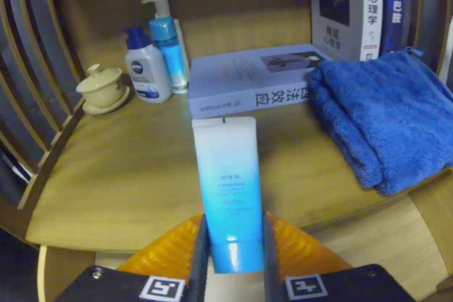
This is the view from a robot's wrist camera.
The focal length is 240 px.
* **the tube @ <223, 135> grip opening (m):** 0.033
* **the tube @ <223, 135> depth value (m):** 0.127
* **farther one between the blue towel @ <404, 130> and the taller blue pump bottle @ <169, 43>:** taller blue pump bottle
